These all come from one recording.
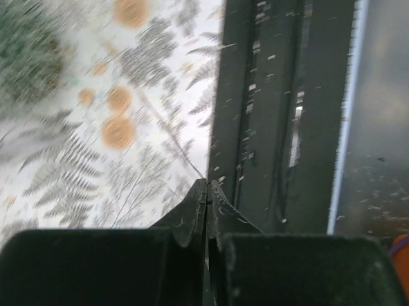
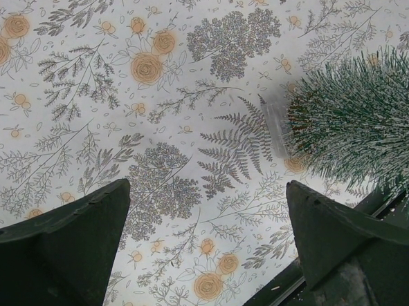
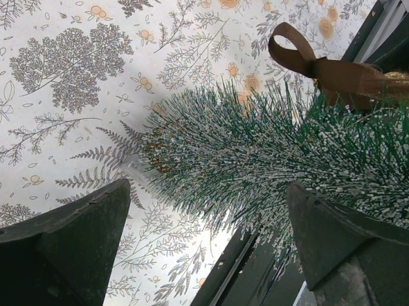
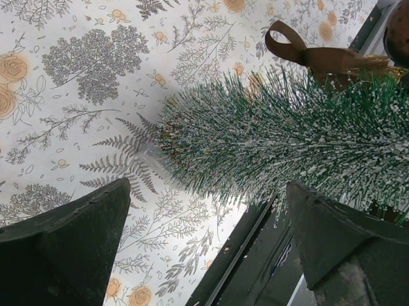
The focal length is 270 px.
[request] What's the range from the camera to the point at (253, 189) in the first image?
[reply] Approximately 34.2 centimeters
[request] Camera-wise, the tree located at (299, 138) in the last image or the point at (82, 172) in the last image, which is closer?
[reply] The tree located at (299, 138) in the last image
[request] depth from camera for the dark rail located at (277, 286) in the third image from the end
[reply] Approximately 38.7 centimeters
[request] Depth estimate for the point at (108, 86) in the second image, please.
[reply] Approximately 34.3 centimeters
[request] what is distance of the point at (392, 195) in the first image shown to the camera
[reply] Approximately 34.4 centimeters
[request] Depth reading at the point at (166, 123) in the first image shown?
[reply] Approximately 33.3 centimeters
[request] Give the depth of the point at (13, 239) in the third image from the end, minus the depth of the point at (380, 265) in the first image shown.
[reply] 3.5 centimeters
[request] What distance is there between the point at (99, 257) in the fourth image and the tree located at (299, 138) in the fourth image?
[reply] Approximately 13.6 centimeters
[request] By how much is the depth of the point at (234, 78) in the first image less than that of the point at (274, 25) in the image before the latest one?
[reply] 11.0 centimeters
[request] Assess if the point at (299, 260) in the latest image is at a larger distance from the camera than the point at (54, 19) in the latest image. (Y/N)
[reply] Y
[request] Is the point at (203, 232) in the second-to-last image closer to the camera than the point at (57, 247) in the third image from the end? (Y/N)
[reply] N
